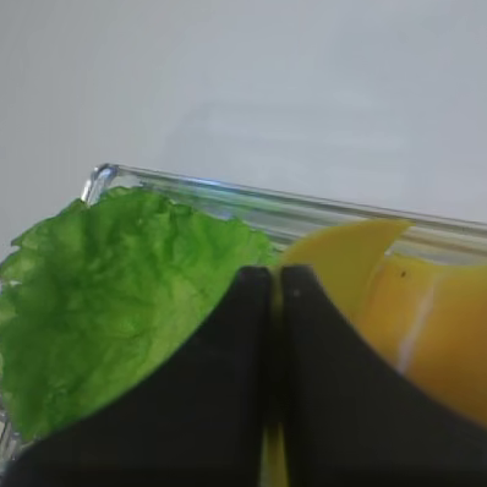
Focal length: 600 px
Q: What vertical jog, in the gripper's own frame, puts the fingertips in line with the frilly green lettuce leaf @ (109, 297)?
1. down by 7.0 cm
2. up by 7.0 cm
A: 1. down by 7.0 cm
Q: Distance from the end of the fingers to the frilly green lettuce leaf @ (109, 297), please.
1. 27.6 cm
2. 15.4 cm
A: 2. 15.4 cm
